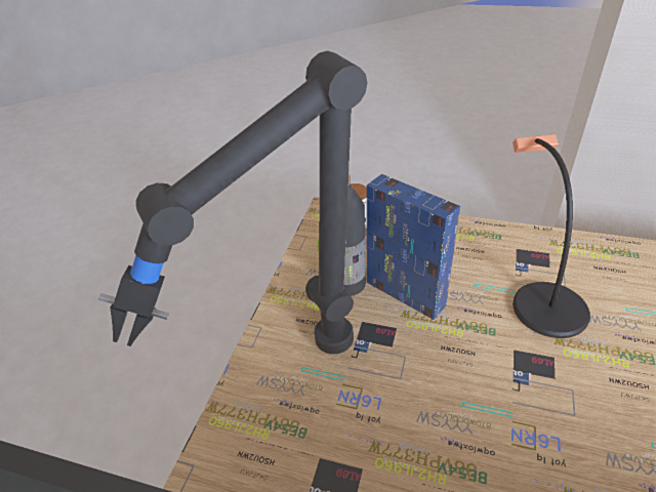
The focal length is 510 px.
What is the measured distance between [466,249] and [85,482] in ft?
3.525

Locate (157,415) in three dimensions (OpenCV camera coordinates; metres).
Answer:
(-0.591, 0.588, 1.758)

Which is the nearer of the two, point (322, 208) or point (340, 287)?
point (322, 208)

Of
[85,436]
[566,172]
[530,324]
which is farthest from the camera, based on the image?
[85,436]

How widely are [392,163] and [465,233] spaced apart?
1.587 meters

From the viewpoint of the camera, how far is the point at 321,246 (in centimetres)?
92.1

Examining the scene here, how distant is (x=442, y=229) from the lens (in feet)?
3.172

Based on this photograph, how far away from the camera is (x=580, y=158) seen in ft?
6.061

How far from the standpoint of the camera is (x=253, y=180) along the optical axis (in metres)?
2.825

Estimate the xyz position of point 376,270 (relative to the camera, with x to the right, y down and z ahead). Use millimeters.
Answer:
(113, 56, 1180)

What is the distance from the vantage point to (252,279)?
2.238 m

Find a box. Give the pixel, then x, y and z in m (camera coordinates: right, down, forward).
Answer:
(410,243), at (0.171, -0.005, 1.050)

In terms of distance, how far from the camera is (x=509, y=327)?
1110 mm

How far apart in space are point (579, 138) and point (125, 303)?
5.535ft

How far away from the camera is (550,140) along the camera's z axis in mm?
1115

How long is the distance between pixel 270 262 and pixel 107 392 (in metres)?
0.846

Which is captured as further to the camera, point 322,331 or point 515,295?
point 515,295

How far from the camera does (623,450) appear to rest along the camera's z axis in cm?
89.3
